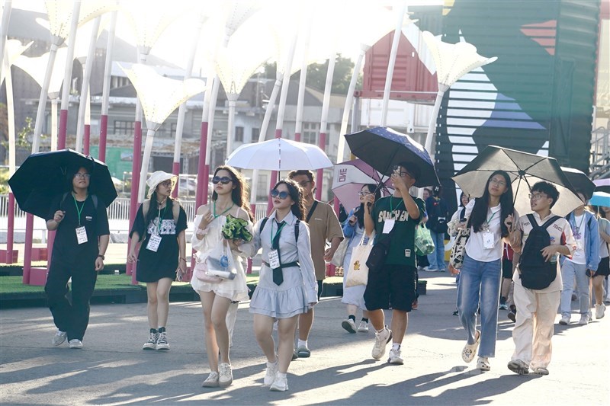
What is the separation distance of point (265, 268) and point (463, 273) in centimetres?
250

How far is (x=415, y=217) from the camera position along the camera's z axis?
15784 mm

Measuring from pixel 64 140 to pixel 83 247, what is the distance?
6.55 meters

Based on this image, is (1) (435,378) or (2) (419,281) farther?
(2) (419,281)

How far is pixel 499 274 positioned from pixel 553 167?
3.58 ft

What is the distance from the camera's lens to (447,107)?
3830cm

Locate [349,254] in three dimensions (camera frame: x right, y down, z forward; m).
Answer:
(0.51, 0.58, 19.52)

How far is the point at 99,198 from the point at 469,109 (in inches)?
834

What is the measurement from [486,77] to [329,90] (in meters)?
6.90

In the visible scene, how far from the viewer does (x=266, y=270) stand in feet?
45.5

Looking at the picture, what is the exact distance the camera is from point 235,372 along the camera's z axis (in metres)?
15.0

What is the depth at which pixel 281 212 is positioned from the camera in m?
14.0

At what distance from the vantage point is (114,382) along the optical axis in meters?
13.9

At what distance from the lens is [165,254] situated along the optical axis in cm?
1713

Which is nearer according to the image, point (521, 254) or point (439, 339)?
point (521, 254)

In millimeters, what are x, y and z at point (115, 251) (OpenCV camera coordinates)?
(-4545, 1170, 41110)

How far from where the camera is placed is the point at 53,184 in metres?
17.8

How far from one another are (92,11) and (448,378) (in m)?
11.0

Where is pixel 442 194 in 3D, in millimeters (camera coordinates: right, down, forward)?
(3100, -189, 38602)

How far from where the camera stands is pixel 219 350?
14026mm

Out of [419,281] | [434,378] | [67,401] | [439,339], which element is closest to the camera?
[67,401]

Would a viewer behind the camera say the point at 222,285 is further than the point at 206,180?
No

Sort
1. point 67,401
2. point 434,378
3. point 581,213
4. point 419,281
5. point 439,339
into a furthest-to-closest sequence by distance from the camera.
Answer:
1. point 419,281
2. point 581,213
3. point 439,339
4. point 434,378
5. point 67,401
